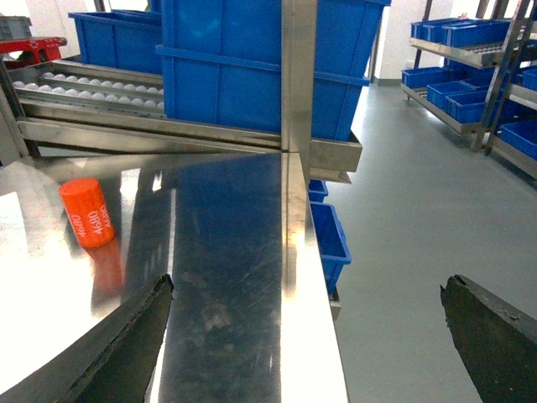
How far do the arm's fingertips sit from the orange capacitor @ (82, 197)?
About 40.6 cm.
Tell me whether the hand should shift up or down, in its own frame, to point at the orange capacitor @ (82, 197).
Down.
